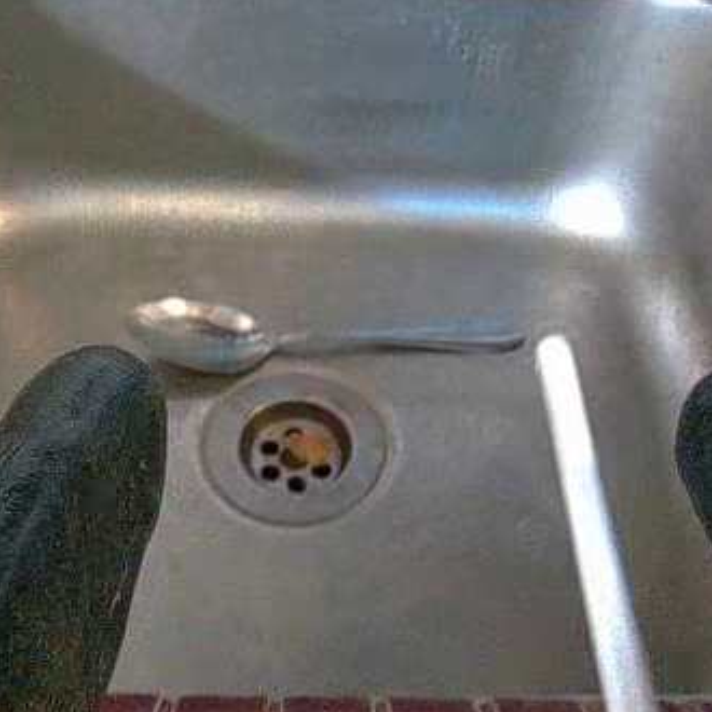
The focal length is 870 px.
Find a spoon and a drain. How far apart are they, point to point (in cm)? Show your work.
Spoon: pixel (197, 335), depth ≈ 40.4 cm
Drain: pixel (294, 443), depth ≈ 39.2 cm
Gap across the image ≈ 6.7 cm
Depth gap = 40.4 - 39.2 = 1.2 cm
Total distance = sqrt(gap across the image^2 + depth gap^2) = sqrt(6.7^2 + 1.2^2) = 6.8 cm
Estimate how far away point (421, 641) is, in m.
0.337
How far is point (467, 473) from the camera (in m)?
0.382
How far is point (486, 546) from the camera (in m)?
0.361
